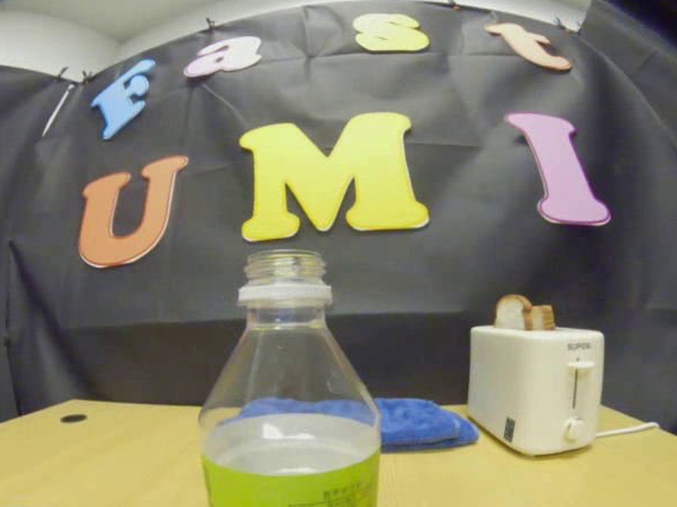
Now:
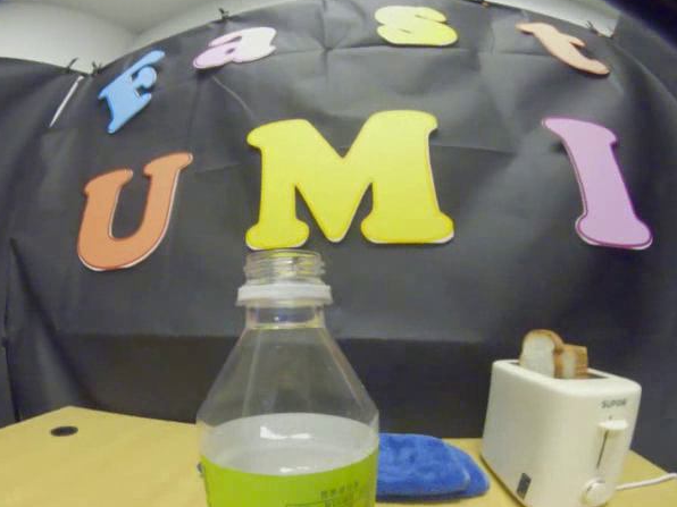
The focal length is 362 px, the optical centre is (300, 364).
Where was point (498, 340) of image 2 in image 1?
[474, 310]
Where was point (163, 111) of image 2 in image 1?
[157, 117]
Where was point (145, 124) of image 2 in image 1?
[140, 129]
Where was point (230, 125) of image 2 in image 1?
[221, 129]
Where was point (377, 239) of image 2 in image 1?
[361, 227]
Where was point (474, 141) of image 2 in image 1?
[444, 137]
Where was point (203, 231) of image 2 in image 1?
[201, 226]
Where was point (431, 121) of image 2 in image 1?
[405, 122]
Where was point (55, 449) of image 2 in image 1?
[62, 436]
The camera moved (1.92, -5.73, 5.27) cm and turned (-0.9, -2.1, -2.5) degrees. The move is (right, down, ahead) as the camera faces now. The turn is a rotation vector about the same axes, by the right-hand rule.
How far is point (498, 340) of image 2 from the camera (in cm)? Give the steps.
Same point in image 1: (474, 310)
Lens distortion: too large to triangulate
Estimated depth ≈ 50.2 cm
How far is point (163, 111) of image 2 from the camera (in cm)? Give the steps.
Same point in image 1: (157, 117)
Lens distortion: too large to triangulate
Estimated depth ≈ 67.9 cm
